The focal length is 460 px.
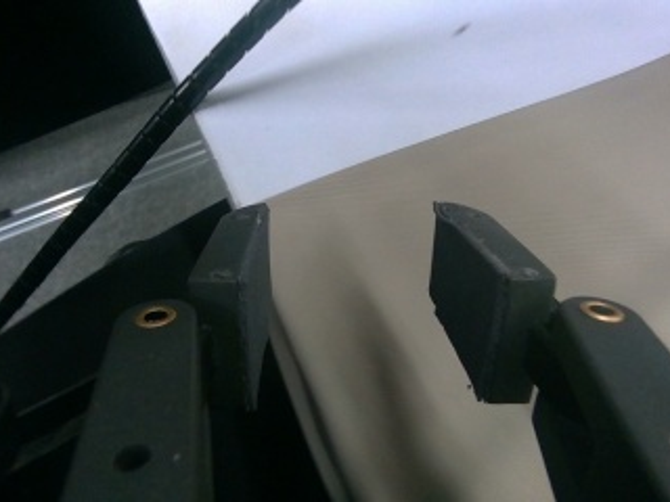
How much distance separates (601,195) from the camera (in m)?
0.16

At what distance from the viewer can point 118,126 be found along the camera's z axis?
122.8 centimetres

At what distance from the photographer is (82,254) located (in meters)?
1.05

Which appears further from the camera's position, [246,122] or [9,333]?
[9,333]

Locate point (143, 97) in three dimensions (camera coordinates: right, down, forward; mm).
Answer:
(-530, -425, 1235)

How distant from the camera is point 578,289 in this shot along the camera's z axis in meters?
0.14

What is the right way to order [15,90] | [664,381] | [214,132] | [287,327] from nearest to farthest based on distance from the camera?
1. [664,381]
2. [287,327]
3. [214,132]
4. [15,90]

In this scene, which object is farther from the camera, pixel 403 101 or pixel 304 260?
pixel 403 101

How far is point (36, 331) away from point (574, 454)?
0.28 metres

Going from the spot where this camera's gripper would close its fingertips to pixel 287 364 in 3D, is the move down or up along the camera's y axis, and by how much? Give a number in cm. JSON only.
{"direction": "down", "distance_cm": 2.8}

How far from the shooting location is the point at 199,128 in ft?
0.64

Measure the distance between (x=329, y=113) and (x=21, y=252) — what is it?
1.15 meters

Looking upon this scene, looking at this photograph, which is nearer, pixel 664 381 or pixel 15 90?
pixel 664 381

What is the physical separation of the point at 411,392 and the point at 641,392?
2.95 inches

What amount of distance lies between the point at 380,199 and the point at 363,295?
1.54 inches

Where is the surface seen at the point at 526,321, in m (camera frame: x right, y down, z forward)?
(0.033, 0.012, 0.079)

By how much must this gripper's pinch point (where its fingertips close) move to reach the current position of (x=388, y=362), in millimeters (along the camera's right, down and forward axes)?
(10, 26, 20)

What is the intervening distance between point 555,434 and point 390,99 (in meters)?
0.15

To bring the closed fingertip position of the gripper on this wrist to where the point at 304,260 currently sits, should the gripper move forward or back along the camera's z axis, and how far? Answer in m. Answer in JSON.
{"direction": "forward", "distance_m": 0.037}

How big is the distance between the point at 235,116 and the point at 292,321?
0.331 feet

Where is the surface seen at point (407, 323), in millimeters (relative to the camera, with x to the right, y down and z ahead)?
(22, 22, 139)

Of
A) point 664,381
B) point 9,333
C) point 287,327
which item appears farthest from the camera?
point 9,333

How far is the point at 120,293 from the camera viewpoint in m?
0.26

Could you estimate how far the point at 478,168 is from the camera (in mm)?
170

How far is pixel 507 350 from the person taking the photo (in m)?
0.08

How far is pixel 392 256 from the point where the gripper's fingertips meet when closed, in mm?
40

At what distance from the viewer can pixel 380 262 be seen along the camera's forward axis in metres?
0.15
